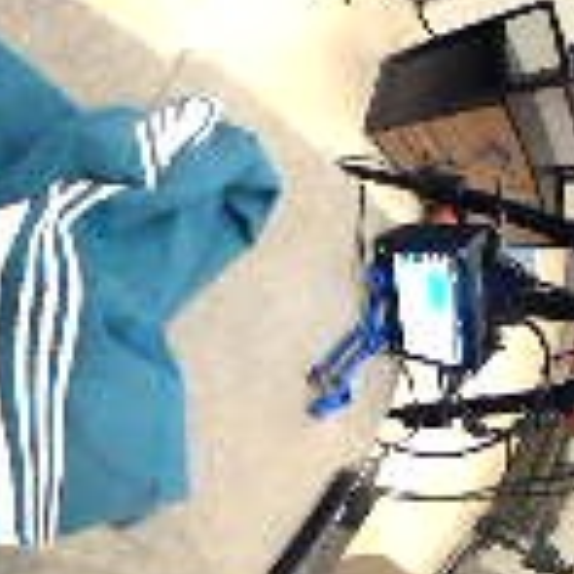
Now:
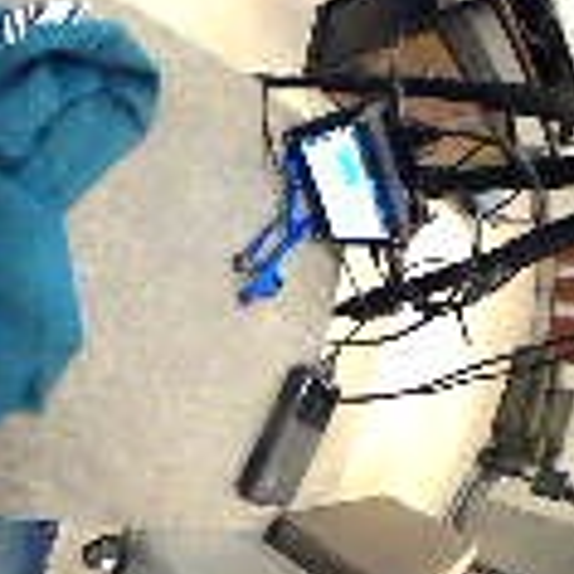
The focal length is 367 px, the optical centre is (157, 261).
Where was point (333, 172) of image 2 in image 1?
[421, 295]
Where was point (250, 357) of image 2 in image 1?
[308, 464]
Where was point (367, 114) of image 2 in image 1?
[468, 248]
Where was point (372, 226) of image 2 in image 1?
[447, 352]
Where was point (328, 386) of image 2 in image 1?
[371, 487]
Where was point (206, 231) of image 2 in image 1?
[290, 342]
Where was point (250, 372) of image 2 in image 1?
[306, 477]
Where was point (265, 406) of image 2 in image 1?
[311, 505]
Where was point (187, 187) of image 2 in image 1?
[280, 300]
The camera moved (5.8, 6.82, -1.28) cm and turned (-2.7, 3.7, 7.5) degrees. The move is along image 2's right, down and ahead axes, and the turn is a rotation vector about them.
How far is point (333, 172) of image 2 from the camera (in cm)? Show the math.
In image 1: (421, 295)
Lens distortion: too large to triangulate
Depth ≈ 32.0 cm
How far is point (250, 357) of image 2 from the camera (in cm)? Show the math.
In image 1: (308, 464)
Lens distortion: too large to triangulate
Depth ≈ 33.9 cm
